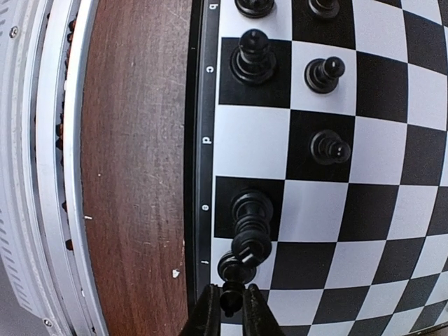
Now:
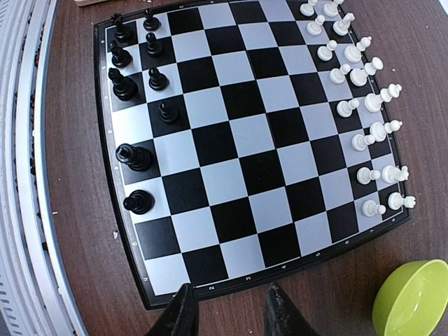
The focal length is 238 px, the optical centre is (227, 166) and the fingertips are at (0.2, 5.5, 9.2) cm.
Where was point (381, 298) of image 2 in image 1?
out of view
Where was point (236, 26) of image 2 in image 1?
[442, 27]
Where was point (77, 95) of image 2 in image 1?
[149, 40]
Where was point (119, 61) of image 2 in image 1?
[250, 4]
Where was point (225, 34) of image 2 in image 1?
[428, 34]
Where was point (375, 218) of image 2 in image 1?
out of view
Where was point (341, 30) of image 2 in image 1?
out of view
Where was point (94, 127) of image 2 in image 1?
[172, 108]
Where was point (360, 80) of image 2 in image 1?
out of view
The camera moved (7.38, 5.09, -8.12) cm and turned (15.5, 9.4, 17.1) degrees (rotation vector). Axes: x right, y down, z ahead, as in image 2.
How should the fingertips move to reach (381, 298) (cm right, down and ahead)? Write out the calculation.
Same point in image 1: out of view, so can't triangulate
Depth by eye ≈ 18.4 cm
Right of the camera ≈ 15.9 cm
Down from the camera ≈ 13.7 cm
Offset = (right, down, depth) - fingertips = (15.9, 13.7, 18.4) - (0.2, 5.5, 9.2) = (15.7, 8.2, 9.2) cm
Would closing now pinch that exact spot? no
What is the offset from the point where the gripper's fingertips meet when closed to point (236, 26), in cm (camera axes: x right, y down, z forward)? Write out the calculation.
Same point in image 1: (442, 27)
Lens distortion: too large to triangulate
Depth by eye ≈ 20.2 cm
Right of the camera ≈ 0.9 cm
Down from the camera ≈ -13.5 cm
Offset = (right, down, depth) - fingertips = (0.9, -13.5, 20.2) - (0.2, 5.5, 9.2) = (0.7, -19.0, 11.0) cm
Would closing now pinch that exact spot? no
